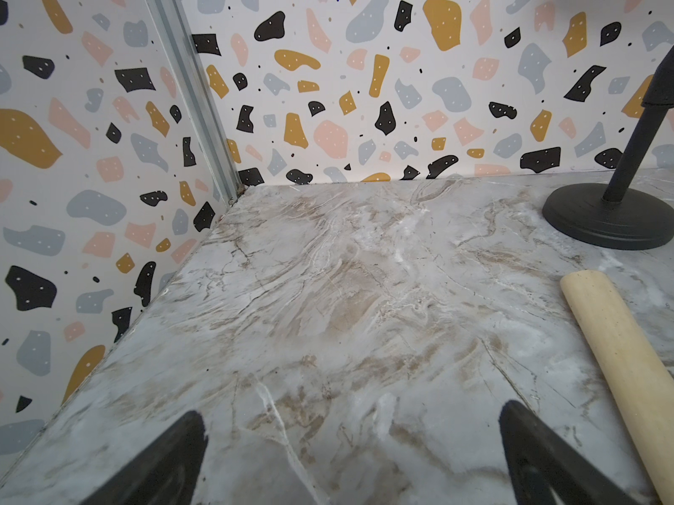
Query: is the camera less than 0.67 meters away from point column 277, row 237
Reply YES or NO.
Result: YES.
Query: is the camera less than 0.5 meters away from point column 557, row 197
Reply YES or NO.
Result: YES.
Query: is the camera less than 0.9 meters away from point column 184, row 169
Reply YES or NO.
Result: YES.
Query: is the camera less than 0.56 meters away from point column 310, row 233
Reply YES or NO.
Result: YES.
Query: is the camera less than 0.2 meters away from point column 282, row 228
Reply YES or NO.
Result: NO.
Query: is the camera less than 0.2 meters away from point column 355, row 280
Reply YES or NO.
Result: NO.
